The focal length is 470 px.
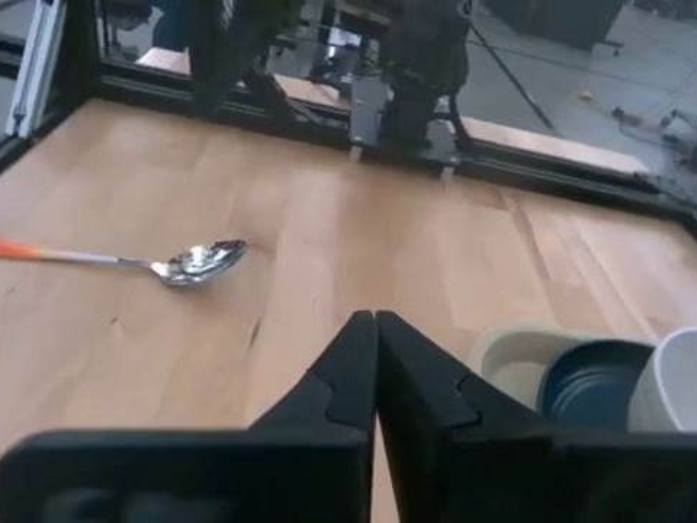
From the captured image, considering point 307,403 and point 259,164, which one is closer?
point 307,403

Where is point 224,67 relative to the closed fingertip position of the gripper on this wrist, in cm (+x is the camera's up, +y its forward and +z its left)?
(12.0, 13.4, 7.2)

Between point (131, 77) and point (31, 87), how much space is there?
4.41 inches

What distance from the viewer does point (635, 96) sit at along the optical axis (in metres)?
4.075

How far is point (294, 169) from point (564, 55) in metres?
5.002

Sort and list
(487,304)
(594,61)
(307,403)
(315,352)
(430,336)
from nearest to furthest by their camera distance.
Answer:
(307,403), (315,352), (430,336), (487,304), (594,61)

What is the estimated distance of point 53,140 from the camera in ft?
1.394

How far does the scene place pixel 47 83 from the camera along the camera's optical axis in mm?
449

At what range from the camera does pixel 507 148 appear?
59.5cm

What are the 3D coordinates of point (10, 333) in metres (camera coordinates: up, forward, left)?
(-0.042, 0.267, 0.199)

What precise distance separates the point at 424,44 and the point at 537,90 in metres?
3.805

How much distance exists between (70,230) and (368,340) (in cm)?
33.3

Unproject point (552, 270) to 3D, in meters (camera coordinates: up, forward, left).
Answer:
(-0.009, 0.447, -0.191)

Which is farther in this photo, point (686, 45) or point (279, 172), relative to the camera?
point (686, 45)

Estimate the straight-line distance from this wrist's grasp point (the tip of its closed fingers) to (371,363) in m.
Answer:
0.032

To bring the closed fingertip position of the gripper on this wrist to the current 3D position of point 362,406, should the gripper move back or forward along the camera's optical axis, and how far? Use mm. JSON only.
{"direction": "back", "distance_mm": 46}

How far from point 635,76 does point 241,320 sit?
16.682 ft

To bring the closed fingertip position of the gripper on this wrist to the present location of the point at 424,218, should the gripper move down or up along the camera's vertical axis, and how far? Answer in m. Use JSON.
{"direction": "up", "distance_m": 0.060}

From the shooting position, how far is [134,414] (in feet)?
0.816

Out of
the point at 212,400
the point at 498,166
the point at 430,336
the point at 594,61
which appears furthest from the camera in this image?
the point at 594,61

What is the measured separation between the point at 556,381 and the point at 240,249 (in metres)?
0.225

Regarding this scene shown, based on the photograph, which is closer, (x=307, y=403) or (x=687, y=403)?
(x=307, y=403)

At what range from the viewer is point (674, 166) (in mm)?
3193

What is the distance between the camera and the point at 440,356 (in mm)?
81

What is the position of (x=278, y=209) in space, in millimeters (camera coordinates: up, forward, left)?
(46, 421, 64)

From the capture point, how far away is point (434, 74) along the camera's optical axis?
48.0 centimetres

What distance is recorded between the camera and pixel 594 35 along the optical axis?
15.166ft
